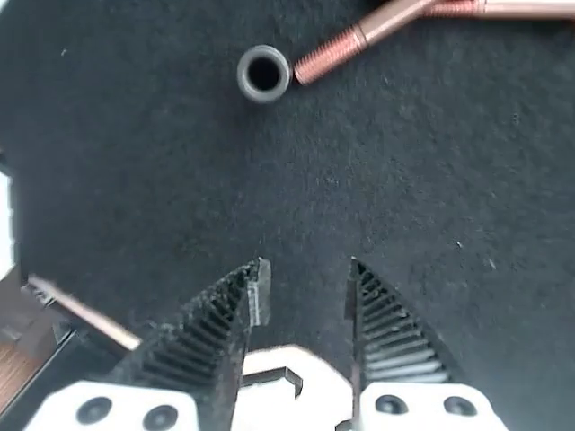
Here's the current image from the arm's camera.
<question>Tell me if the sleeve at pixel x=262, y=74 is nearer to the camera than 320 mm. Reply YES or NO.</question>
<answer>YES</answer>
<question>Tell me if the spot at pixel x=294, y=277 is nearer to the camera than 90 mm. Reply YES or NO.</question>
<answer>NO</answer>
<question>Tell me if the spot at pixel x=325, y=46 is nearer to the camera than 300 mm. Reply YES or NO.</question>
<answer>YES</answer>
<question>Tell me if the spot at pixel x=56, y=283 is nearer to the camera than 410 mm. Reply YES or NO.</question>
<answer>YES</answer>
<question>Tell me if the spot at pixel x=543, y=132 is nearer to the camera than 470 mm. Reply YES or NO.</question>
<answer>YES</answer>
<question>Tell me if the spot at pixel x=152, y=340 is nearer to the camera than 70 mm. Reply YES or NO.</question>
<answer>NO</answer>
